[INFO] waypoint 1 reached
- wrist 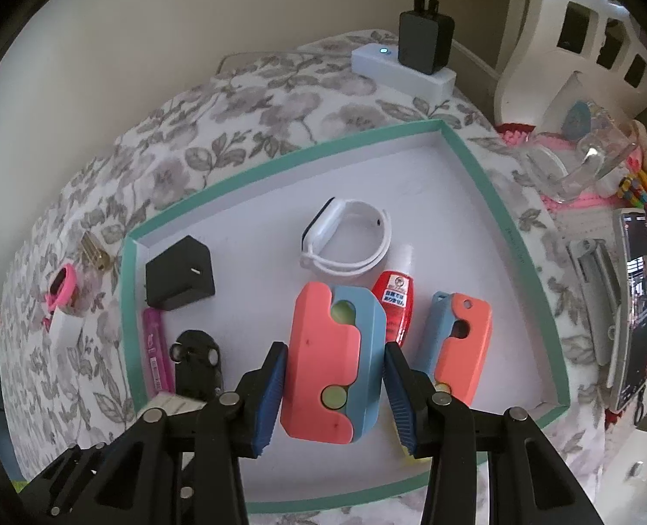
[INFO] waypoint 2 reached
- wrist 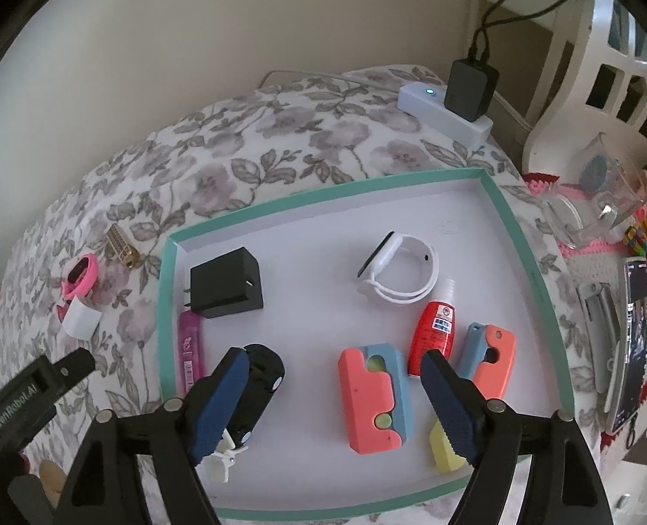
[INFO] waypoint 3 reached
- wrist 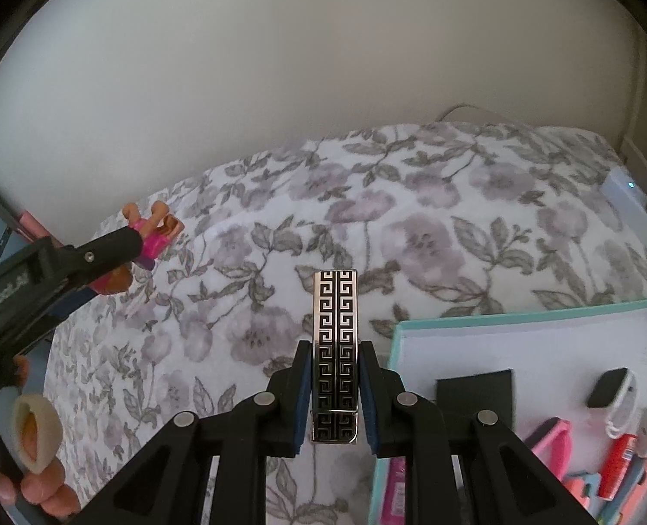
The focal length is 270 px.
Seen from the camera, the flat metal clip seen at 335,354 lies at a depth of 107mm.
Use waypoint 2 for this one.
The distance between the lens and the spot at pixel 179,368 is 175mm.
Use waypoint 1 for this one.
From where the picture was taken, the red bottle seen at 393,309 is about 143mm away.
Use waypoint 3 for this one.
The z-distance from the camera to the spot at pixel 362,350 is 104mm.
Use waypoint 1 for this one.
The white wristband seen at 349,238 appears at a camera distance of 184mm.
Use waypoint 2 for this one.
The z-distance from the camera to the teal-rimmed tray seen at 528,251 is 162mm.
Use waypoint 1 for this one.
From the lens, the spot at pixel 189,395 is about 139mm away.
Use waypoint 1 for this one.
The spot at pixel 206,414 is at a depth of 66mm.
